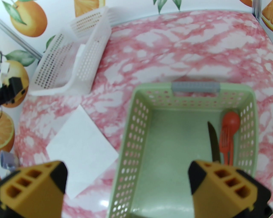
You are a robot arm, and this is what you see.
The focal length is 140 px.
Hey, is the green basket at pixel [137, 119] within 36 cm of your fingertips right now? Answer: Yep.
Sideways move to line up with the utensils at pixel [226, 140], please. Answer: 17.7 cm right.
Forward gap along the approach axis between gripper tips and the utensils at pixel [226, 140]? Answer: 9.0 cm.
